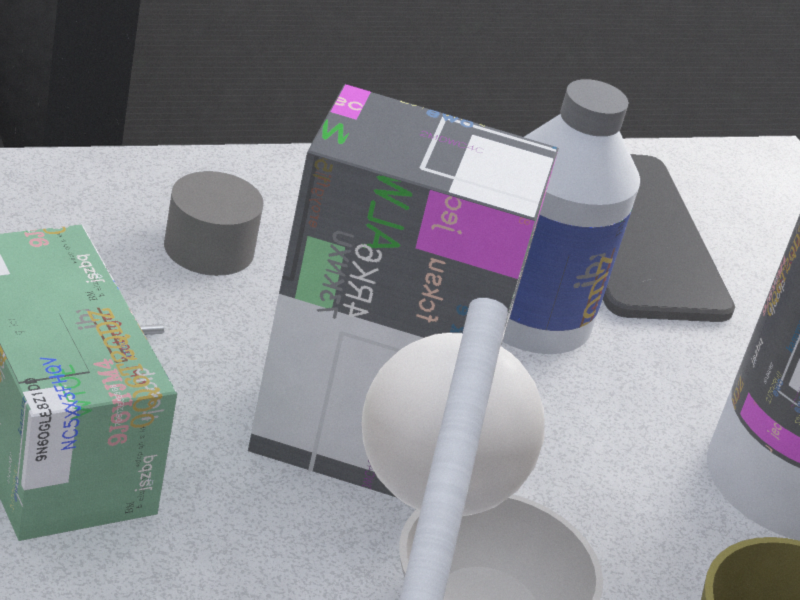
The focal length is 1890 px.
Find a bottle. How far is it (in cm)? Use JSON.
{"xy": [576, 222], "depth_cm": 90.3}
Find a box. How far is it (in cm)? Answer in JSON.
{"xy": [387, 264], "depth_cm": 77.5}
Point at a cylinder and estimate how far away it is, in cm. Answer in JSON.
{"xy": [213, 223], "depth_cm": 93.0}
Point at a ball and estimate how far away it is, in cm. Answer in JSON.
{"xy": [418, 417], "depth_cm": 56.1}
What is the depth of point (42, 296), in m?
0.797
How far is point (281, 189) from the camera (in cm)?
102.2
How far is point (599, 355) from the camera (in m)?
0.959
